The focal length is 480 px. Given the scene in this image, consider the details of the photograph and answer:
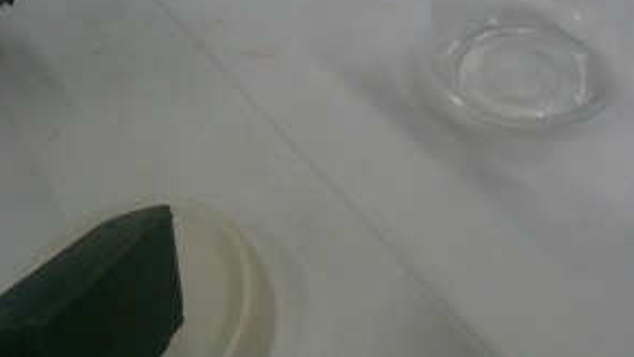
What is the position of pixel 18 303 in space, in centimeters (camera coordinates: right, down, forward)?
(-3.7, 1.6, 6.2)

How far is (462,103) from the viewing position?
0.203m

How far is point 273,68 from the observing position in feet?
0.770

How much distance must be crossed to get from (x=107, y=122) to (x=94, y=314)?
178mm

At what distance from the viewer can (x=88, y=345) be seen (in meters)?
0.066

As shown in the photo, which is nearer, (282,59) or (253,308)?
(253,308)

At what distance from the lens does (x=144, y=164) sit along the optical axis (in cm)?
21.0

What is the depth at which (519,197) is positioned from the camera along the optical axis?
17.2 centimetres

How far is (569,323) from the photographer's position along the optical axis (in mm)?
142

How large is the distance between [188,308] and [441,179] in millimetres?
102

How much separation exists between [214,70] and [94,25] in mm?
84

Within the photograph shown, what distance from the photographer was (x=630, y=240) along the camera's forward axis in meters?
0.155

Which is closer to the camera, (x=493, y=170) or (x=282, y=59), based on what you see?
(x=493, y=170)

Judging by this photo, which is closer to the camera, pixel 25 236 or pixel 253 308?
pixel 253 308

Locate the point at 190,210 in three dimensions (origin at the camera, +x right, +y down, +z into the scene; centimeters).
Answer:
(-4.3, 1.1, 16.8)

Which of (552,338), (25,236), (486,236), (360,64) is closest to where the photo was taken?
(552,338)

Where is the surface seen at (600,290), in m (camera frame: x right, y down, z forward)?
(0.094, 0.037, 0.146)

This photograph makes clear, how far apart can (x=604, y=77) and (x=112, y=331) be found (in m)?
0.215

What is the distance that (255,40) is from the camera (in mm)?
249

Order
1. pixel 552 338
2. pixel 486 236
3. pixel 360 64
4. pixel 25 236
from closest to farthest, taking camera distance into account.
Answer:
pixel 552 338 < pixel 486 236 < pixel 25 236 < pixel 360 64

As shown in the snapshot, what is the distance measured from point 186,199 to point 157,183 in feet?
0.052

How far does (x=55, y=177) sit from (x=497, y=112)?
19.0 cm

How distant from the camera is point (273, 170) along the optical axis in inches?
7.80
